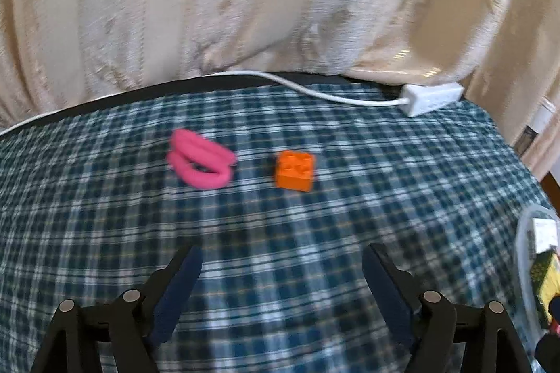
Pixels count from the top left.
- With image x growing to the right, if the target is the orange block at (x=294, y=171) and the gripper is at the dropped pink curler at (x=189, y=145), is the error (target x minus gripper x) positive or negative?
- positive
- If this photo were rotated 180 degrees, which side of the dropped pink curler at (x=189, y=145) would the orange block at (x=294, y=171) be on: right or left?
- left
